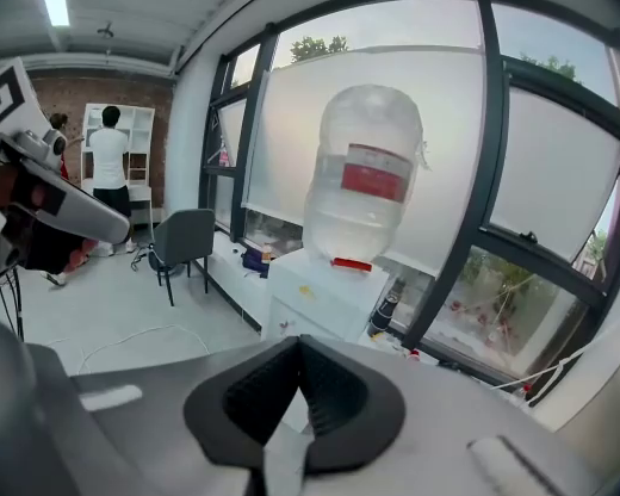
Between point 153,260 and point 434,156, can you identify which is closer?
point 434,156

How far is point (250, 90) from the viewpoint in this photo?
1.219 metres

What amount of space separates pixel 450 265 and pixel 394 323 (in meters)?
0.472

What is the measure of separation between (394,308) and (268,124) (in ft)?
5.163

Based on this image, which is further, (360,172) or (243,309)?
(243,309)

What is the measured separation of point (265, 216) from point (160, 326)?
1206 mm

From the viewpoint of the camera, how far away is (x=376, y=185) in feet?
1.170

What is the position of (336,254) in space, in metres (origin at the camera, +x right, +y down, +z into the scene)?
(0.067, 0.016, 0.447)

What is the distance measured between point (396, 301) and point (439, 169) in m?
0.666

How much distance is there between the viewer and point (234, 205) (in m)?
1.558

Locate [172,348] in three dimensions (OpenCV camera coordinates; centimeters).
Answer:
(-87.2, 65.1, 88.0)

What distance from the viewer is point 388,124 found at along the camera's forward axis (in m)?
0.319

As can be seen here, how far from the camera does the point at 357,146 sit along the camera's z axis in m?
0.340

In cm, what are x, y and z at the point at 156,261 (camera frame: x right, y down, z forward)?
(-144.2, 13.1, 137.0)

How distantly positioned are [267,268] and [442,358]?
124.8cm

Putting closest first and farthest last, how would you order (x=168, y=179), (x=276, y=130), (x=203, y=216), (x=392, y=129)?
(x=392, y=129), (x=203, y=216), (x=276, y=130), (x=168, y=179)

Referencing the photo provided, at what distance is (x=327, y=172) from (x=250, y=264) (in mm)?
1052

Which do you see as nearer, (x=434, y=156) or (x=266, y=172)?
(x=434, y=156)

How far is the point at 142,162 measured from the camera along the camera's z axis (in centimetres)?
186.0

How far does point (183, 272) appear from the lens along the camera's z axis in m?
1.608

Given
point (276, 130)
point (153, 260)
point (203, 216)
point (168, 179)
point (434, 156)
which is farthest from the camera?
point (168, 179)

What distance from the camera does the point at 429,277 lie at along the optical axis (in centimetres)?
87.9

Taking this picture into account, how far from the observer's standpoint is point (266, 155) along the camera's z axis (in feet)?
4.446
